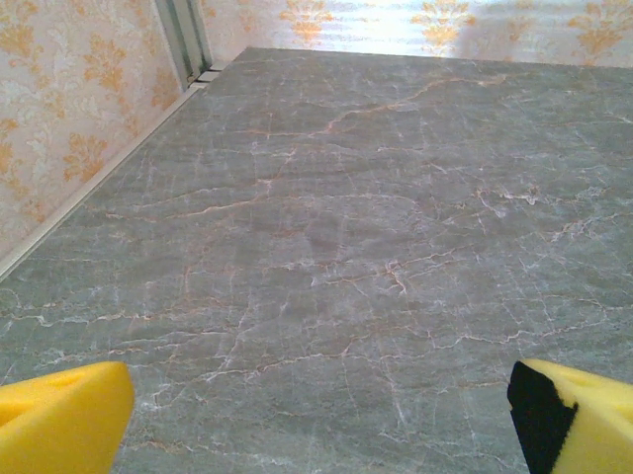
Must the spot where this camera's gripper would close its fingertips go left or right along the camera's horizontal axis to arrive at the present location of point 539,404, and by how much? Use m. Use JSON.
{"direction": "right", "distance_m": 0.047}

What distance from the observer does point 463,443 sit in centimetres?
15.4

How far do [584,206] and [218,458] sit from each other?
249mm

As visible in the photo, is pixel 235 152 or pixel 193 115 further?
pixel 193 115

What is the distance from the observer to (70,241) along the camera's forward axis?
0.827ft

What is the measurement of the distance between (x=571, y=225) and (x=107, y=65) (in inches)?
16.32

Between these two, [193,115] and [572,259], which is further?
[193,115]

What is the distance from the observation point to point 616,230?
0.737 ft

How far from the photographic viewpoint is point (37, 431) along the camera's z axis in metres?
0.07

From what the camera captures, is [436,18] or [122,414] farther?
[436,18]

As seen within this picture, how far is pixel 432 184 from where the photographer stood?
0.27m

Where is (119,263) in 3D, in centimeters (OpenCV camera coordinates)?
(-11.7, 1.5, 23.6)

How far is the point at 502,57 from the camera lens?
391mm

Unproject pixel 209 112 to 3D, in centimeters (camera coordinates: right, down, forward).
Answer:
(-9.5, -11.7, 36.0)

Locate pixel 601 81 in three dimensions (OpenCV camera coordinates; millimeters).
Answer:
(261, -141, 347)

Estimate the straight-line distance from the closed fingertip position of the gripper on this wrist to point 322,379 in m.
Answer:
0.09

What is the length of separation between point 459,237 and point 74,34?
0.36m

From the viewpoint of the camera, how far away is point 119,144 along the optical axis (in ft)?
1.32

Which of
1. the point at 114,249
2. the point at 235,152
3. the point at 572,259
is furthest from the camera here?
the point at 235,152

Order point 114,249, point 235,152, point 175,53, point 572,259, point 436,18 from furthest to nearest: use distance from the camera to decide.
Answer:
point 175,53, point 436,18, point 235,152, point 114,249, point 572,259

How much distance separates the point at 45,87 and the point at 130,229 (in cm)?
17.0

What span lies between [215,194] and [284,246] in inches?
2.96

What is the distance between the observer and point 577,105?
32.3cm

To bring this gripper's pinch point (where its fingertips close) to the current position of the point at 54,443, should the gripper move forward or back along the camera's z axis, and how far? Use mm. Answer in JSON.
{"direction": "back", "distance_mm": 23}

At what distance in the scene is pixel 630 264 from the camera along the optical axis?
0.21 meters

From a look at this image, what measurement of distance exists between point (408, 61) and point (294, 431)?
1.234 feet

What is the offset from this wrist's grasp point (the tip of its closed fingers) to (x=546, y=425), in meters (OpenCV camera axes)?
(0.047, 0.004, -0.015)
